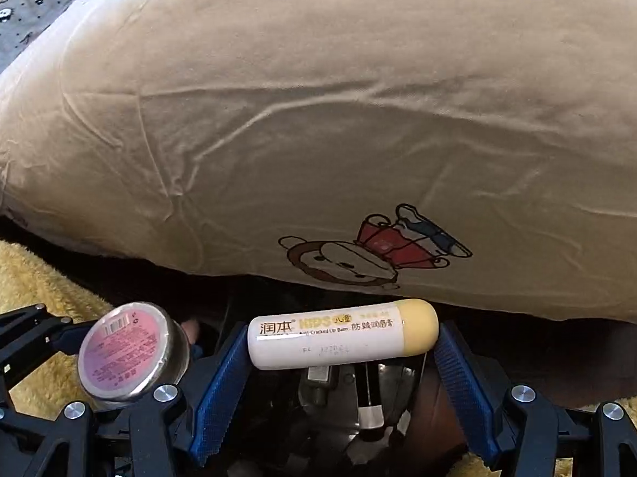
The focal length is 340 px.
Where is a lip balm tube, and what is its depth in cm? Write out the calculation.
Pixel: (403, 328)
Endpoints: (248, 347), (438, 324)
Apparent size = sqrt((438 - 248)^2 + (347 - 324)^2) = 191 px
True size: about 6.8 cm
Distance from the camera = focal length * true size / apparent size = 340 * 6.8 / 191 = 12.1 cm
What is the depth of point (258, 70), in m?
0.10
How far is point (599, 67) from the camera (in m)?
0.07
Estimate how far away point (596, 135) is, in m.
0.08
